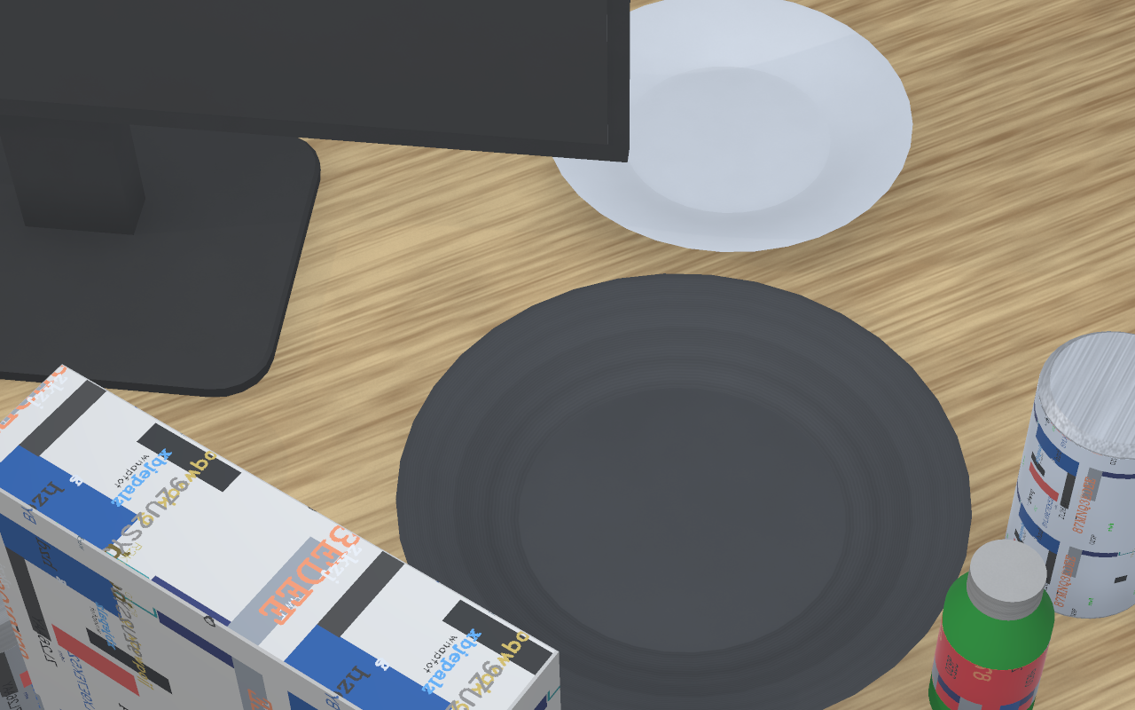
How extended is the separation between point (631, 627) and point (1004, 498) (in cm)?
18.4

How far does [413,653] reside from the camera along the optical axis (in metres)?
0.70

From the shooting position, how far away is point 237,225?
1183 millimetres

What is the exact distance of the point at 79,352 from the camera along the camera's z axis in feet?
3.71

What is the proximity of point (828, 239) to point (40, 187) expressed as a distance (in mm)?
386

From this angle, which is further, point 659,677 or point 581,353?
point 581,353

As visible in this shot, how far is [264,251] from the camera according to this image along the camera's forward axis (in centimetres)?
117.2

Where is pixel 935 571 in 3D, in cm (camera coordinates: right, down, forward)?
(15.9, 9.3, 103.1)

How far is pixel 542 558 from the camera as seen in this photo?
3.475 feet

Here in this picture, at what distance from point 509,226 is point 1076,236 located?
281mm

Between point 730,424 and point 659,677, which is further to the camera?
point 730,424

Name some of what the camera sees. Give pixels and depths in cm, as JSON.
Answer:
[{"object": "bottle", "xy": [993, 632], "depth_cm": 94.8}]

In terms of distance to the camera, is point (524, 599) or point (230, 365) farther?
point (230, 365)

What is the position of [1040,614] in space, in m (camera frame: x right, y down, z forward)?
(0.188, 0.103, 0.951)

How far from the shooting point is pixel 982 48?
1271 mm

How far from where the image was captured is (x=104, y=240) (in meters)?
1.18

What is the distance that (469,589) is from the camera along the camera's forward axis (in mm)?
1035

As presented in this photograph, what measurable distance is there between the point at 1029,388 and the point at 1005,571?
19.7 cm
